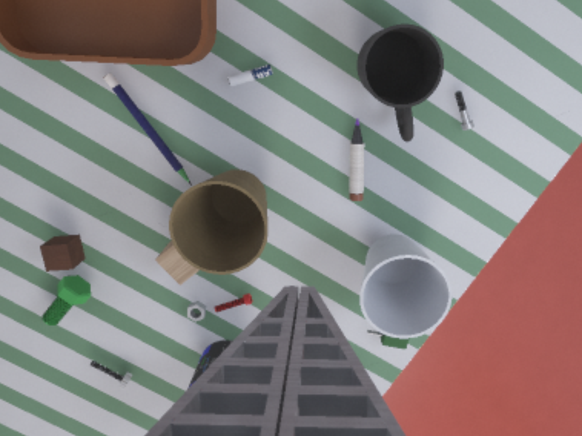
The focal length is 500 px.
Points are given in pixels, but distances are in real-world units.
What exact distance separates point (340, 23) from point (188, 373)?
0.442 meters

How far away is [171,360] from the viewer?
62.0 centimetres

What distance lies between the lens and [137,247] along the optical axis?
576 mm

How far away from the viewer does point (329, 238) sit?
556 mm

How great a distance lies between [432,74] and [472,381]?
4.600 feet

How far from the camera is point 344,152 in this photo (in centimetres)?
52.4

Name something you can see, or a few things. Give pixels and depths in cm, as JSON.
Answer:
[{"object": "mug", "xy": [401, 69], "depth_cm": 48.9}, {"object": "bolt", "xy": [462, 111], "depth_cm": 49.2}, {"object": "marker", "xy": [357, 165], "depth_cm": 51.2}, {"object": "pen", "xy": [146, 125], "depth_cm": 52.1}, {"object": "cup", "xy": [403, 289], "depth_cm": 55.1}, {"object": "battery", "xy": [251, 75], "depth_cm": 49.6}]

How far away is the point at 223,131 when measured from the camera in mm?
526

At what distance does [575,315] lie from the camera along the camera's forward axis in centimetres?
149.9

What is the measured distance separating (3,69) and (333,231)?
379mm

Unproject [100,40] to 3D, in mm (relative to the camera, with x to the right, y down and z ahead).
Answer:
(-189, -177, 503)

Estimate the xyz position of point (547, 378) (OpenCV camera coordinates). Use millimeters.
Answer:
(826, 516, 1575)

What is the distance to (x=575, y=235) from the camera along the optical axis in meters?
1.418

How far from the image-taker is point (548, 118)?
0.498 meters
